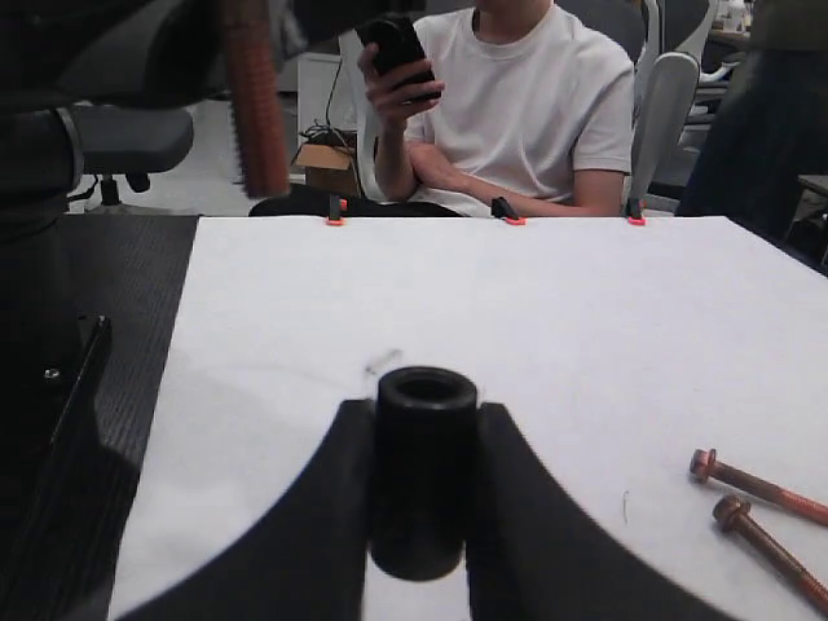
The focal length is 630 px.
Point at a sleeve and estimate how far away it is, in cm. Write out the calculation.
Pixel: (423, 479)
Edge pixels: (414, 581), (431, 366)
Size in pixels = sqrt((431 - 414)**2 + (581 - 366)**2) = 216 px
Real size ~ 3.7 cm
Distance from the camera = focal length * real size / size in pixels = 630 * 3.7 / 216 = 10.8 cm
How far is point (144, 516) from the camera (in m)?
0.289
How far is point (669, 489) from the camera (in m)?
0.333
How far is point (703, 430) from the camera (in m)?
0.382
